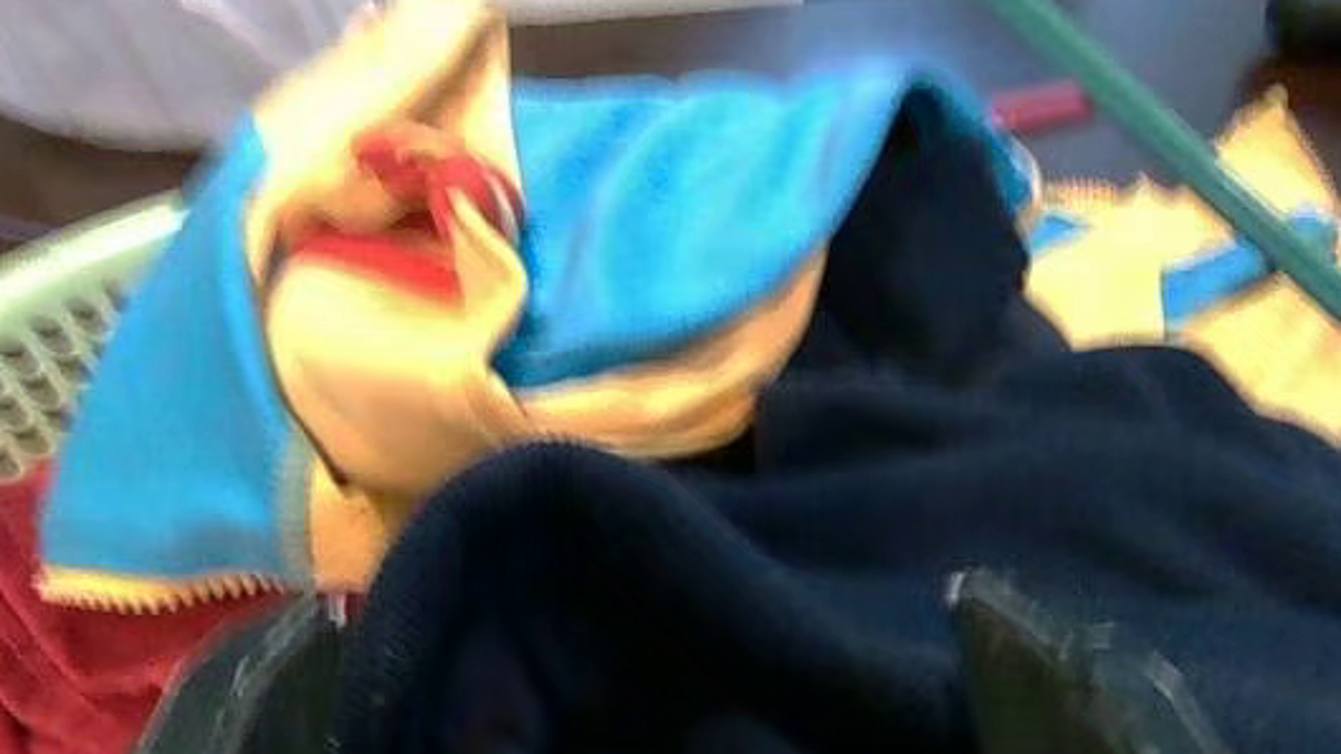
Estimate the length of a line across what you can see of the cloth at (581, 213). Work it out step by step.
Real size ≈ 18.9 cm
Endpoints: (80, 415), (930, 74)
Apparent size = √((930 - 80)² + (415 - 74)²) = 916 px
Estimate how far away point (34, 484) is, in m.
0.246
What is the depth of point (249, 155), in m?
0.216
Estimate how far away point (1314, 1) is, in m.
0.488
